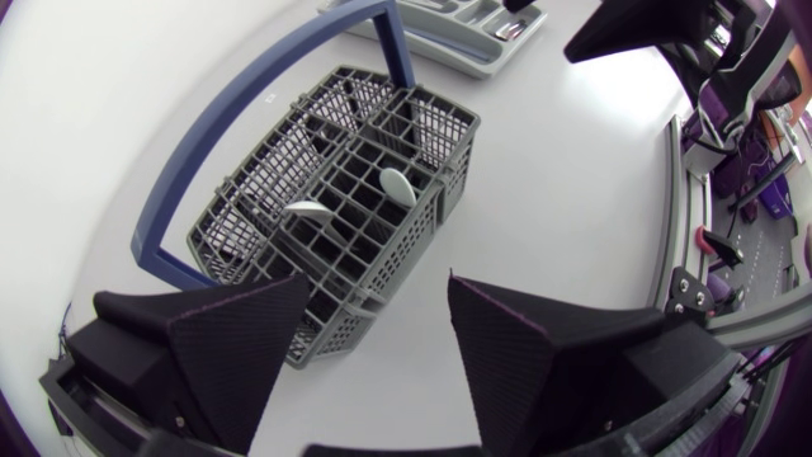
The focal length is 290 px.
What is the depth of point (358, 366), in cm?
25.0
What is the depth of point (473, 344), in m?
0.08
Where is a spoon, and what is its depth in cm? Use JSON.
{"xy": [396, 184], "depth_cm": 16.4}
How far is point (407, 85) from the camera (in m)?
0.22
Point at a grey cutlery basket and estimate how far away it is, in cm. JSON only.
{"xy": [362, 126], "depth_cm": 21.3}
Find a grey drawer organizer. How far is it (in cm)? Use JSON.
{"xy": [449, 26], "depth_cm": 39.8}
